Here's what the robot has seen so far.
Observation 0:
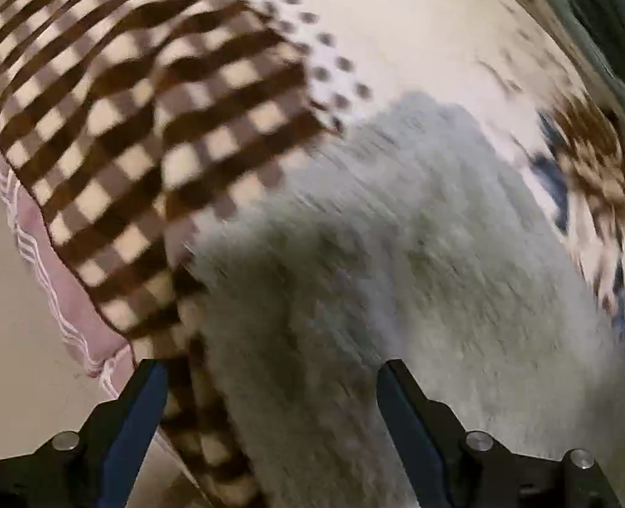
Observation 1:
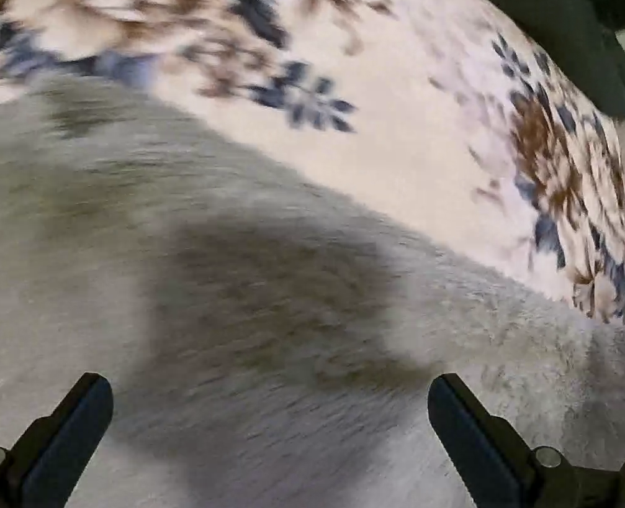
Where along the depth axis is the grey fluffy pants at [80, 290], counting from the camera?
0.169 m
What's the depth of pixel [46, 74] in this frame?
0.187 m
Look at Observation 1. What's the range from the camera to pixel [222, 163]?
0.218 m
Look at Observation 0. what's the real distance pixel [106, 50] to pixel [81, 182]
0.087 m
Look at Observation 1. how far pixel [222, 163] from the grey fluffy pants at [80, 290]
0.110 m
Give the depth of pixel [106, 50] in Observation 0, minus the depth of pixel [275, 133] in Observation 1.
-0.058 m
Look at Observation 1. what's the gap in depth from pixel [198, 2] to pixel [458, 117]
0.085 m
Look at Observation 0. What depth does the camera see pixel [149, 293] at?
0.185 m
